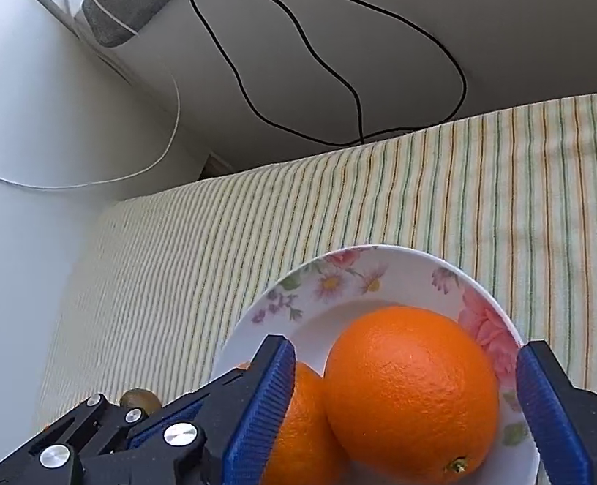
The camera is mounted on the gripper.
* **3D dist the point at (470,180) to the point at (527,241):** 5 centimeters
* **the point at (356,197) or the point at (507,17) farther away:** the point at (507,17)
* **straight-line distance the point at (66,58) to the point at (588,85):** 64 centimeters
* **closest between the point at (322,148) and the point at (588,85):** the point at (588,85)
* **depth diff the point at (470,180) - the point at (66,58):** -28 centimeters
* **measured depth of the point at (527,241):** 20 centimeters
